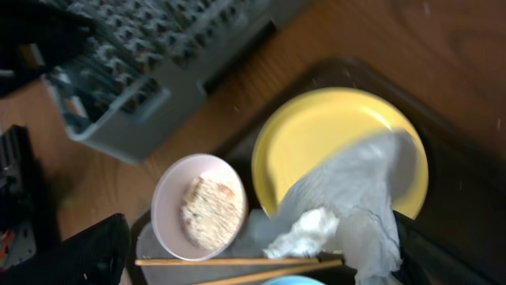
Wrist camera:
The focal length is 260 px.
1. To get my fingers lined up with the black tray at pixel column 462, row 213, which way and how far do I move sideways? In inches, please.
8.2 right
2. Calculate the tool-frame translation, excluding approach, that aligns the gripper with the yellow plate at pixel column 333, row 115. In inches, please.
4.0 right, 1.3 down
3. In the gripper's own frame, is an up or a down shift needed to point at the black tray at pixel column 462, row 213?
down
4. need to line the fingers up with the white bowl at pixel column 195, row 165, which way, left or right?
left
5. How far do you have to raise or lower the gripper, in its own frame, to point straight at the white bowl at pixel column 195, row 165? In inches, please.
3.6 down
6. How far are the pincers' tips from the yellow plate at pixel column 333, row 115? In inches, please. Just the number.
10.0
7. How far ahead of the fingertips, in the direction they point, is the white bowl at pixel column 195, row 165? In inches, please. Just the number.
8.3
